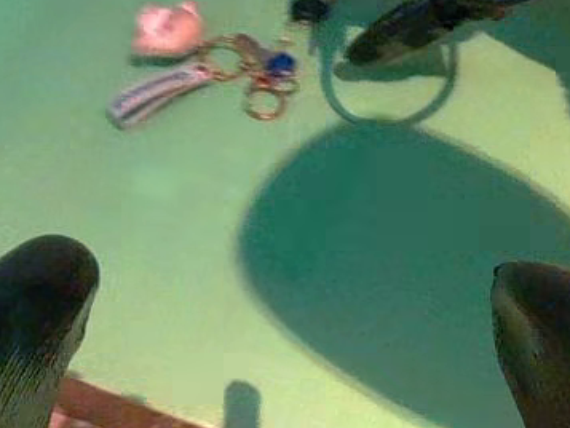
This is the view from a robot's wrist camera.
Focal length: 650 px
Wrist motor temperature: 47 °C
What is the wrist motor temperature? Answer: 47 °C
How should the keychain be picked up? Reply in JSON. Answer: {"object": "keychain", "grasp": "pinch the strap", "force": "gentle", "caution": "lift slowly so the loose parts don't snag"}
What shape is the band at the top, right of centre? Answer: It is a round loop, like a ring.
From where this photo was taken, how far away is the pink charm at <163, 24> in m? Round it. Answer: 0.38
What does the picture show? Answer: A pink charm, a strap and metal rings lie on a pale green surface near a dark round loop, with dark gripper fingertips at the sides and a large shadow.
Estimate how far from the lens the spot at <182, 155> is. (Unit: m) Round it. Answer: 0.36
